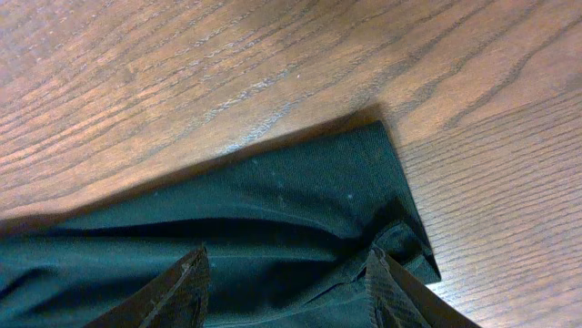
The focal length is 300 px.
What is the projected distance from the fingertips to the dark fabric at x=287, y=213 along the approach direction? Tell me briefly. 0.091 meters ahead.
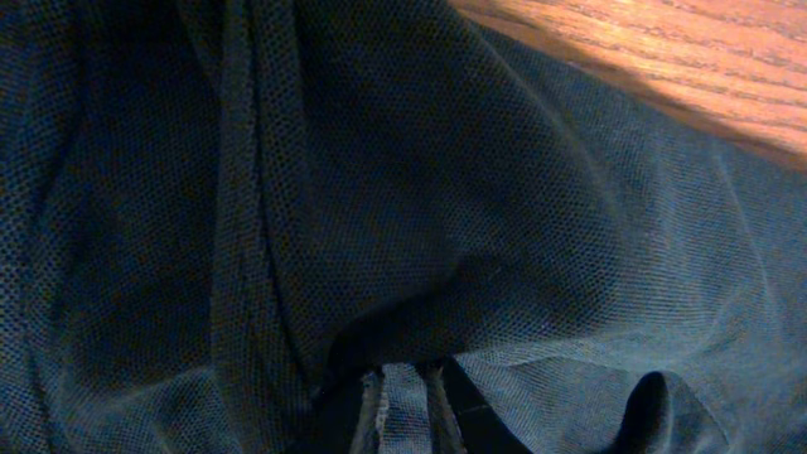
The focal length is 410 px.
What is the projected distance from the fingertips to the fabric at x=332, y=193 along the approach direction? Tell me briefly. 0.010 meters ahead.
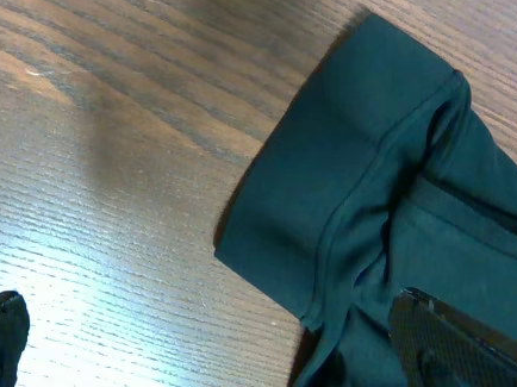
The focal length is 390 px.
What is the projected distance from the fingertips to the fabric at x=388, y=204 along the approach direction? Tell me briefly. 0.143 meters ahead.
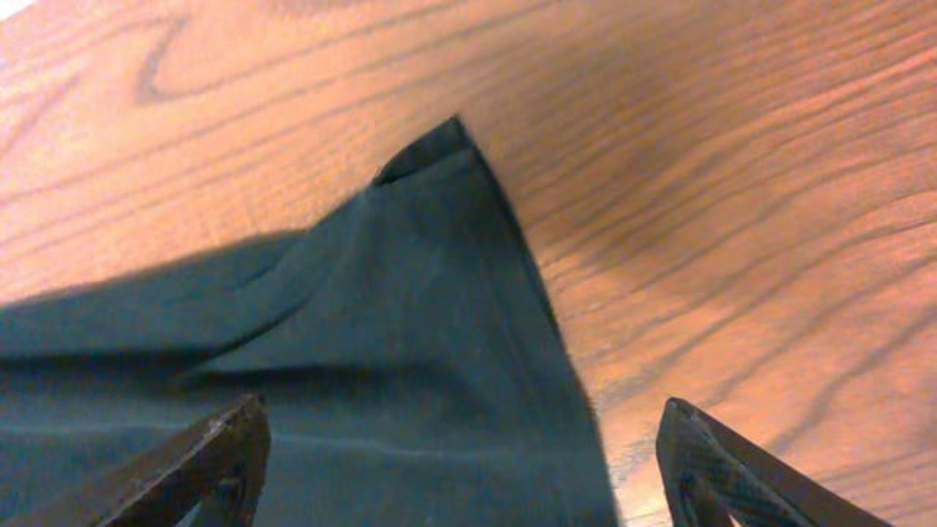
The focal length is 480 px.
What is the projected distance from the fingertips to the black fabric at x=372, y=316 along the approach direction? Tell me briefly. 0.104 meters ahead.
